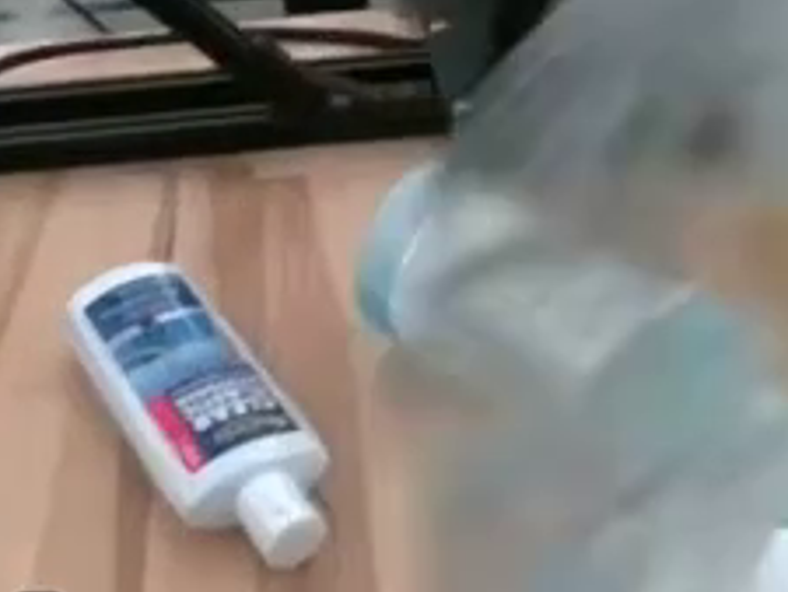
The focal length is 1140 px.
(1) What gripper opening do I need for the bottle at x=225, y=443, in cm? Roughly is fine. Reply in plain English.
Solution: Something like 6 cm.
